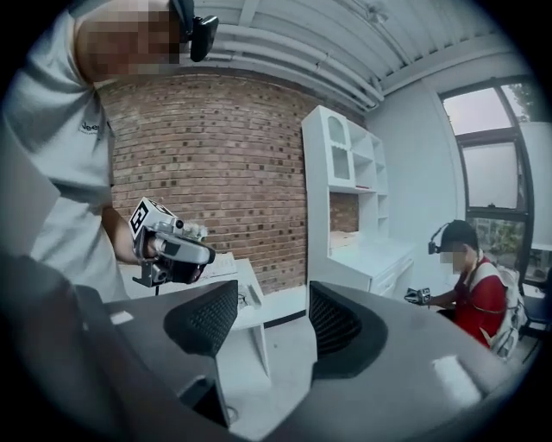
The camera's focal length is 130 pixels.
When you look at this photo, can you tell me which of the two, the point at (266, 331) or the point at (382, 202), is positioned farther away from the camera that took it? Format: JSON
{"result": "point at (382, 202)"}
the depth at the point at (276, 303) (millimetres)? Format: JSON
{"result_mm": 1078}
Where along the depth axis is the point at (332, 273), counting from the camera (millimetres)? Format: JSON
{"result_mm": 832}
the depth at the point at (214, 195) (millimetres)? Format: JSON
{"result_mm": 878}
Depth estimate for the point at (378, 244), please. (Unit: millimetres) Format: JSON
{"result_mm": 957}
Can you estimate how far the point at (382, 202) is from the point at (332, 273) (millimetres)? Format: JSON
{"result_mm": 1060}
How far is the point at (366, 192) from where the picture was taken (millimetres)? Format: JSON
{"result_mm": 1166}
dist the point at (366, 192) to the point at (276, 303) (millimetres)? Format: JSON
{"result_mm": 1395}
